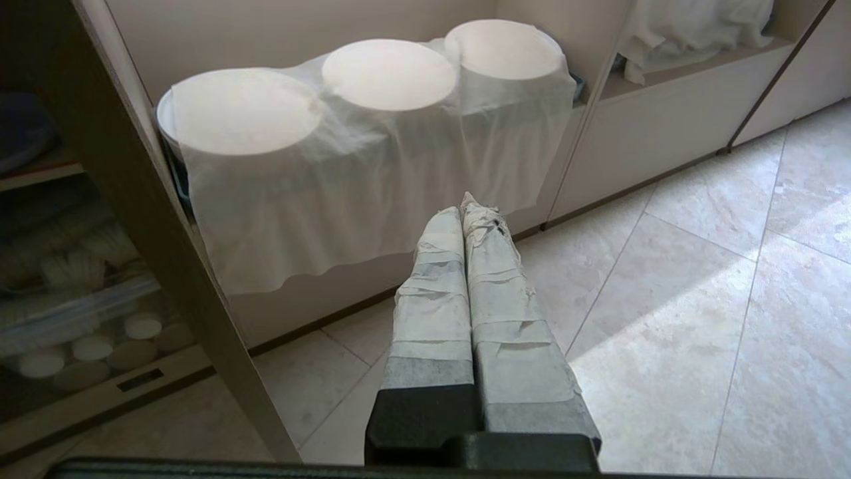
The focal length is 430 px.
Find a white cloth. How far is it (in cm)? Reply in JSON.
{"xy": [373, 167], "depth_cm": 74.1}
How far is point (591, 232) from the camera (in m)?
1.30
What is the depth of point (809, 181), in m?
1.54
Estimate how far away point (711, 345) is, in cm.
104.2
